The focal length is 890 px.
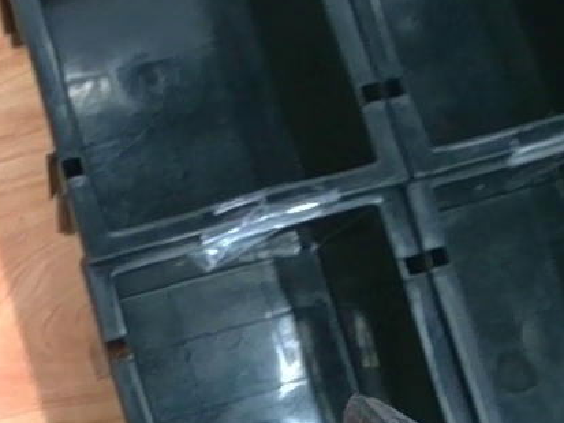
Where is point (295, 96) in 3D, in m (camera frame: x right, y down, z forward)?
(0.004, -0.048, 0.392)

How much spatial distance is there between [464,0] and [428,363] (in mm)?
197

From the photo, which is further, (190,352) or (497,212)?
(497,212)

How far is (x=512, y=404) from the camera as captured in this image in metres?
0.413

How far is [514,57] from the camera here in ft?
1.464

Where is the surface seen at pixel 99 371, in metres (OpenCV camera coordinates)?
(-0.077, 0.068, 0.365)

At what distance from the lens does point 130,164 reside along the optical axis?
0.391m

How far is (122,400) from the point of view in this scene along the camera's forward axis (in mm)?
296

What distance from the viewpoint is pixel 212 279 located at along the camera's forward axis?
0.392 metres

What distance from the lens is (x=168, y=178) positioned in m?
0.393

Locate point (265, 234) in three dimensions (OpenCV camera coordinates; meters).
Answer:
(-0.007, 0.008, 0.320)

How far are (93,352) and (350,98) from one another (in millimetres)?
146

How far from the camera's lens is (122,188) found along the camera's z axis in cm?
38.6

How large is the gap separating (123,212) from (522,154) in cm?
15.9

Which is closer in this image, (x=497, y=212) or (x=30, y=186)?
(x=30, y=186)

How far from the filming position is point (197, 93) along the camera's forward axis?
0.407m

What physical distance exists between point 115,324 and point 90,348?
0.076 metres

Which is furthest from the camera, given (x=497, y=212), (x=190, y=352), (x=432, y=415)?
(x=497, y=212)

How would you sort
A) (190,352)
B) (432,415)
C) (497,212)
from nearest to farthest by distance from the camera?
1. (432,415)
2. (190,352)
3. (497,212)

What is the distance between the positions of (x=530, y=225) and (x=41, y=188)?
0.731 ft

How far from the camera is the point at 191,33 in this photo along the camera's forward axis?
1.358 feet

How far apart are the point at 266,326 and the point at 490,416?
0.346ft
